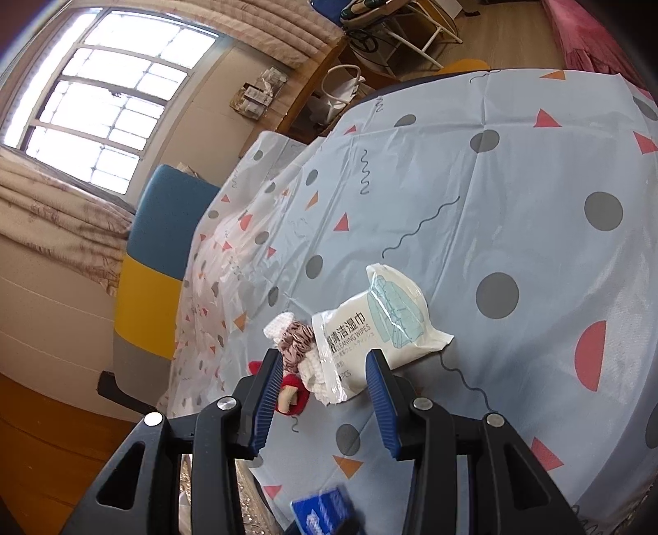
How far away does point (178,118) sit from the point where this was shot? 33.9 inches
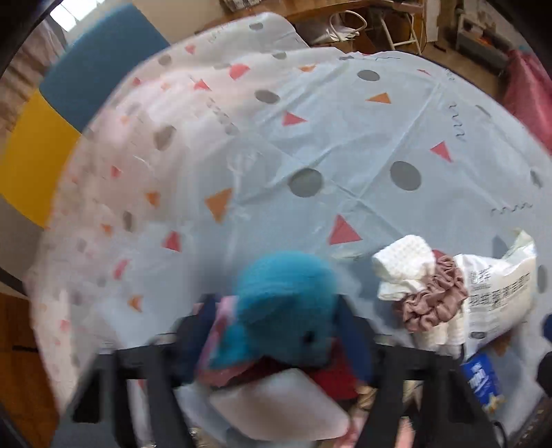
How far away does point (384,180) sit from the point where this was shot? 6.4 inches
